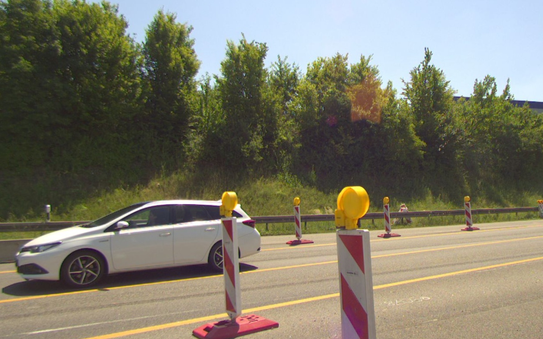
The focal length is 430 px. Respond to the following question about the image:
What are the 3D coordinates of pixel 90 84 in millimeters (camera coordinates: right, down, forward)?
(-9300, -4225, 24142)

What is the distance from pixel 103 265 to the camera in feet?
26.6

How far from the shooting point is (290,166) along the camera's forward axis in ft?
93.2

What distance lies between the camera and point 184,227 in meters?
8.85

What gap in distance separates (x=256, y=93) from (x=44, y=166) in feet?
42.1

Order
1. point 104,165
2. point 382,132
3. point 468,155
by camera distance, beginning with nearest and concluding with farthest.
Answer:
point 104,165
point 382,132
point 468,155

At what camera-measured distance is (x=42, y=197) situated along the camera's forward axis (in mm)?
20215

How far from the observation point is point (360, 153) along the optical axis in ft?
98.5

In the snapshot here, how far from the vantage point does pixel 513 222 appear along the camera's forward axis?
21913 mm

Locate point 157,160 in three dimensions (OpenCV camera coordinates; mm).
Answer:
(-6173, -438, 24982)

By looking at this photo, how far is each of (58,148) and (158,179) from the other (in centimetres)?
490

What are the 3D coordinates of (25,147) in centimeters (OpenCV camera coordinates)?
(-1150, -98, 2212)

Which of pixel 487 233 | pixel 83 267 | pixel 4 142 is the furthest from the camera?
pixel 4 142

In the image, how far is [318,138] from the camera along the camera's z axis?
3103 cm

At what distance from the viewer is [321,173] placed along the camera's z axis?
28.8 meters

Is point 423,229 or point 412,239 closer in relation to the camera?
point 412,239

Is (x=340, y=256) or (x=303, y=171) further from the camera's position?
(x=303, y=171)

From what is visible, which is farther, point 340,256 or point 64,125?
point 64,125

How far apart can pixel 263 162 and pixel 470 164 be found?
61.8ft

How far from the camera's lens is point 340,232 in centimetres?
1915

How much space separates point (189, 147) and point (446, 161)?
19.4m

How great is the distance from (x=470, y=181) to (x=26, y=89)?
98.0 ft

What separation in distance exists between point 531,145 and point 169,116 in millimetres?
30761
